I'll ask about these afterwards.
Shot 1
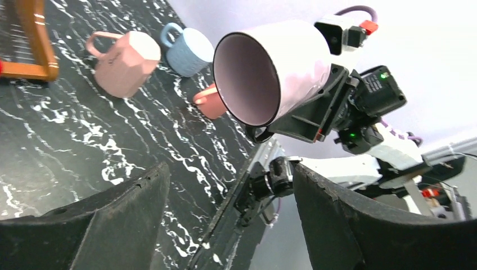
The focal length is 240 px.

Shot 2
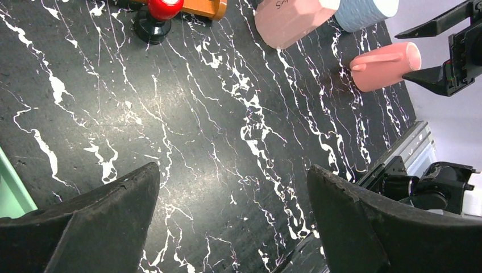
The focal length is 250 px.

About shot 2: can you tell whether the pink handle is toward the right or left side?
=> Right.
